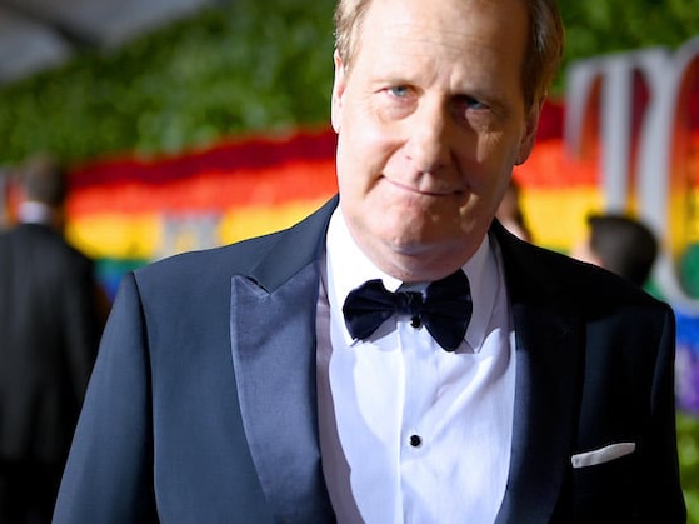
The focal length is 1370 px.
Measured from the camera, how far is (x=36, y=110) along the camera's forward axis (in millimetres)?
10107

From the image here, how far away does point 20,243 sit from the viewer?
4689mm

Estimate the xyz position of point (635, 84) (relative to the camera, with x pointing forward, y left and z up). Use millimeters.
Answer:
(4414, -923, 573)

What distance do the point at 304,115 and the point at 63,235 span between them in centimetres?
188

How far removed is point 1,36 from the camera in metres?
10.4

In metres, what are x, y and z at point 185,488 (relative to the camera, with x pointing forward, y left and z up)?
(1.48, 0.18, -0.24)

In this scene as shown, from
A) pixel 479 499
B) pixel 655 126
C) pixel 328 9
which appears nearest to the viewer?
pixel 479 499

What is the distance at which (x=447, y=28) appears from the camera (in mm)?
1377

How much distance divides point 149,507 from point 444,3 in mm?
636

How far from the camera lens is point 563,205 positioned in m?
4.72

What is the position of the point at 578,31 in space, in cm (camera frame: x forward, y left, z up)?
(468, -78, 79)

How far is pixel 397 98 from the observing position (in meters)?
1.39

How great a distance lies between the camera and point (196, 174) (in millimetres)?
7652

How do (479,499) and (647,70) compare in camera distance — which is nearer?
(479,499)

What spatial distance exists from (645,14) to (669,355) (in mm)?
3001

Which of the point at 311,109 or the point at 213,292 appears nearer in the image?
the point at 213,292

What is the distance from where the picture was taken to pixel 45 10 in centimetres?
905

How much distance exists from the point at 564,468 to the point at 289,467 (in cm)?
29

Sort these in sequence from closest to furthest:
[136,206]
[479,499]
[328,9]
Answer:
[479,499] → [328,9] → [136,206]

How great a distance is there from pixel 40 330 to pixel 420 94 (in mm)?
3467

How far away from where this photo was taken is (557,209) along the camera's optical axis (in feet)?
15.6

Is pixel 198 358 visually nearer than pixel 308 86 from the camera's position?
Yes

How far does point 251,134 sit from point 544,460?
5.60 metres
